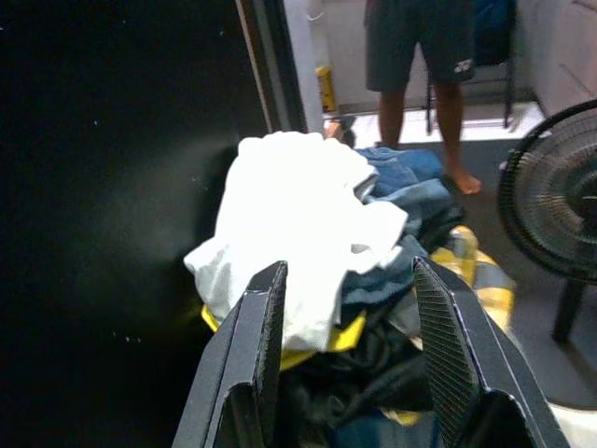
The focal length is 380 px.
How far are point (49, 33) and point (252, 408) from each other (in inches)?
11.91

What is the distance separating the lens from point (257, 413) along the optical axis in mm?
71

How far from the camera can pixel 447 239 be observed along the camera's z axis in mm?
467

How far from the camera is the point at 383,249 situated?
37.0 cm

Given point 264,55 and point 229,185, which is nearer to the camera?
point 229,185

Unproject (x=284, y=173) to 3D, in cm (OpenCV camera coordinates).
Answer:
(-1.9, -5.9, 44.3)

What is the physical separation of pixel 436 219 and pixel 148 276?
0.318 m

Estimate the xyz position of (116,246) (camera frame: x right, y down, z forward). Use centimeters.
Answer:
(-15.2, 1.9, 31.6)

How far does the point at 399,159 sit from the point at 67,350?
424mm

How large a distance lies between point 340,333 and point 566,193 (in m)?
0.556

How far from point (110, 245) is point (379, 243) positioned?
0.789ft

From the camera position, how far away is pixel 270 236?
1.248 feet

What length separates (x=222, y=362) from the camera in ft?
0.235

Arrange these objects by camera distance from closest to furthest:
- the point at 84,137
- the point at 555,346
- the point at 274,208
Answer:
the point at 84,137 → the point at 274,208 → the point at 555,346

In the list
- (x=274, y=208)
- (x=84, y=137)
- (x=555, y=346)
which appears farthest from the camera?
(x=555, y=346)

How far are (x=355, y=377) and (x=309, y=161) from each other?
248 millimetres

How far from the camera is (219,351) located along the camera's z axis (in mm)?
74

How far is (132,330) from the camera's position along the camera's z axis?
13.04 inches

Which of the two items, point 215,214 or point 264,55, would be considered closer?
point 215,214

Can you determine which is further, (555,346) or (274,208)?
(555,346)

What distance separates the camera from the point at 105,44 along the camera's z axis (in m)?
0.310

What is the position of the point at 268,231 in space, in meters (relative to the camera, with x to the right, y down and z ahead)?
(-0.032, 0.008, 0.385)

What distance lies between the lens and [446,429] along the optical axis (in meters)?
0.082
